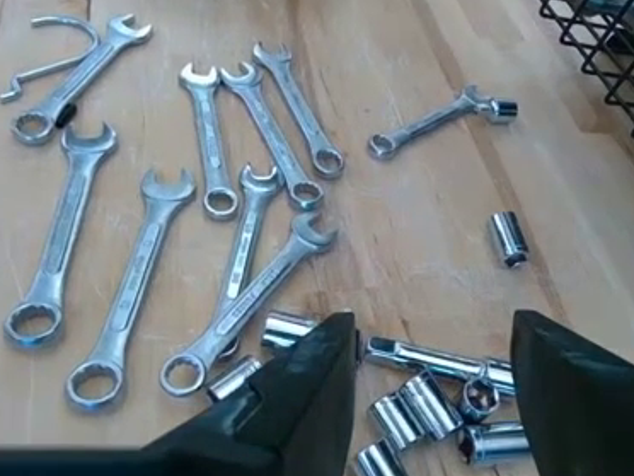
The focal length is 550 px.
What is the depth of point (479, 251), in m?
0.289
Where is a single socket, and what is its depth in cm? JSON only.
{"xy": [508, 239], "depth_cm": 28.5}
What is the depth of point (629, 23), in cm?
41.7
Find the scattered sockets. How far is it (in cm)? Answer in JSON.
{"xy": [428, 418], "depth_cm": 21.4}
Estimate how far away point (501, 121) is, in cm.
35.7
